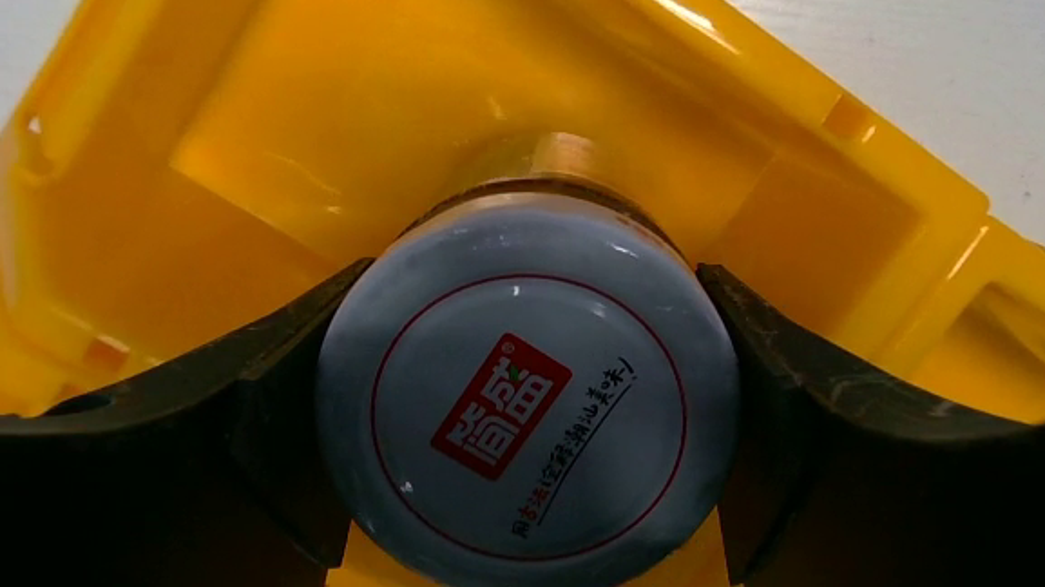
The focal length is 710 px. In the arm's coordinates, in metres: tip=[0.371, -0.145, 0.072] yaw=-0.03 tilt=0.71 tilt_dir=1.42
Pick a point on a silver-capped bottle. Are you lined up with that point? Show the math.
Silver-capped bottle: pixel (529, 419)
Where the gripper would land if lowered vertically: (540, 278)
Gap right in the image ≈ -0.005 m
Gap up in the image ≈ -0.004 m
Image right, in the arm's axes = (cos(yaw), sin(yaw)) = (cos(-0.03), sin(-0.03)) = (1.000, -0.030)
Image up, in the arm's axes = (-sin(yaw), cos(yaw)) = (0.030, 1.000)
Move = gap right × image right + gap up × image up = -0.005 × (1.000, -0.030) + (-0.004) × (0.030, 1.000) = (-0.005, -0.004) m
Target = tip + move = (0.371, -0.145) + (-0.005, -0.004) = (0.366, -0.149) m
Distance to move = √((-0.005)² + (-0.004)²) = 0.006 m
Lined up (within 0.02 m)? 0.006 < 0.02, so yes
